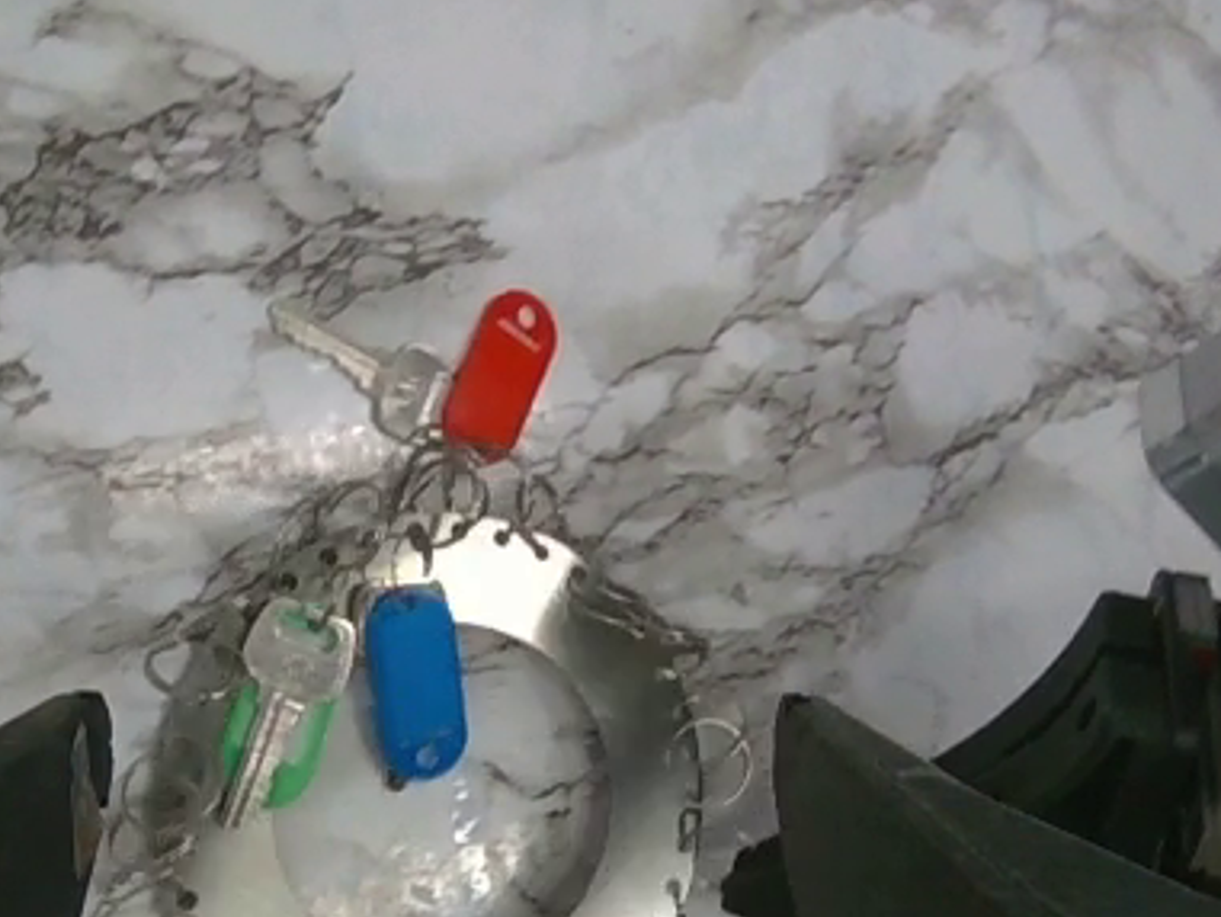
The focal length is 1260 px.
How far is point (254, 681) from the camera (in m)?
0.292
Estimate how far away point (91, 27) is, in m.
0.280
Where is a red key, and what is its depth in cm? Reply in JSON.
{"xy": [495, 373], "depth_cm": 32.2}
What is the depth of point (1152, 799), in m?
0.237
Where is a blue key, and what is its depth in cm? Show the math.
Location: (415, 684)
Edges: (403, 589), (430, 780)
Size in the image = √((430 - 403)² + (780 - 589)²) = 193 px
True size ≈ 4.7 cm
Distance = focal length · true size / size in the image = 1260 · 4.7 / 193 = 30.7 cm
